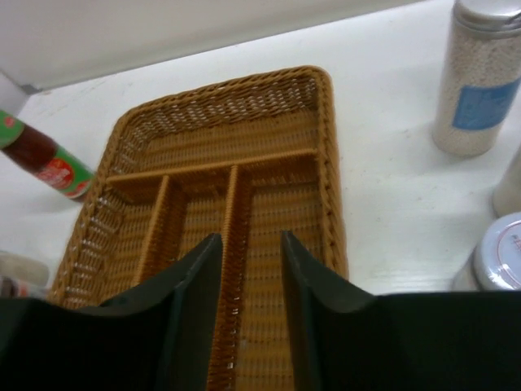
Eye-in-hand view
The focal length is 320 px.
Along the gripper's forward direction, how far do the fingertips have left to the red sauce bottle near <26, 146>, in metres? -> 0.215 metres
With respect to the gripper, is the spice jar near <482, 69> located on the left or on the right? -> right
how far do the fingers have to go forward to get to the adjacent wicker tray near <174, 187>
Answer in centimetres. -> 16.1 centimetres
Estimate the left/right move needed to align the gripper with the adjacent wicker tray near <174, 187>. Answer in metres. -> 0.092 metres left
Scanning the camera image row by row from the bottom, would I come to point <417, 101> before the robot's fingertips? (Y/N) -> N
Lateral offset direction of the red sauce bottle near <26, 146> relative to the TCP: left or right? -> left
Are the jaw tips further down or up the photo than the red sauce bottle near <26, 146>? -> down
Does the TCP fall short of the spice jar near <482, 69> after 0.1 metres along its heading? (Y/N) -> Y
